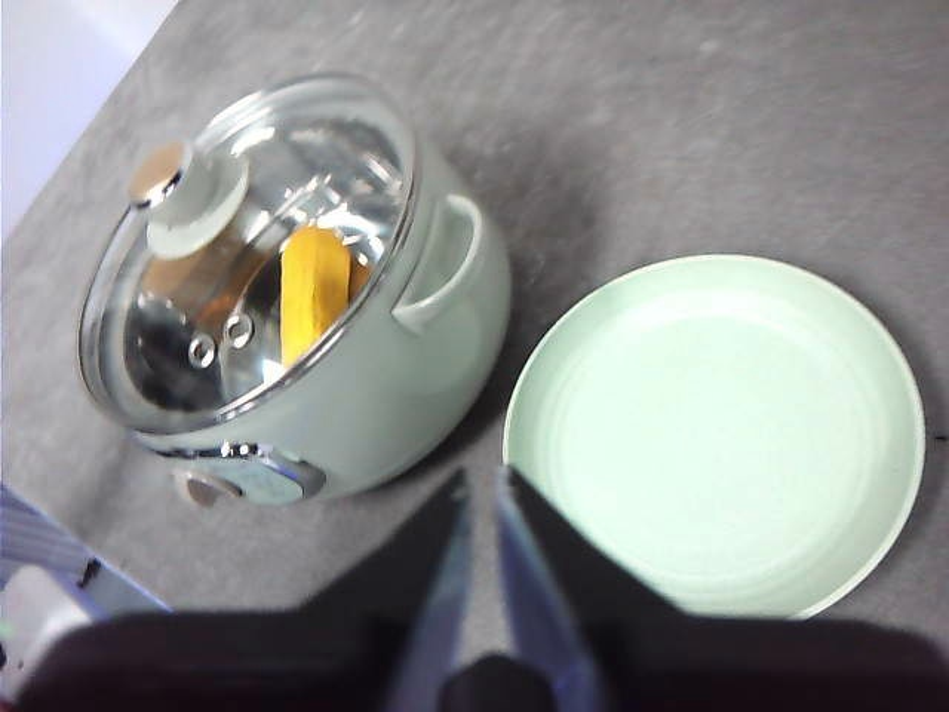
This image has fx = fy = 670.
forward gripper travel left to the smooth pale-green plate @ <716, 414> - 7.9 inches.
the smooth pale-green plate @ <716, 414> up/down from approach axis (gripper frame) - 3.3 inches down.
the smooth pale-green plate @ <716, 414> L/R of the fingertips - Right.
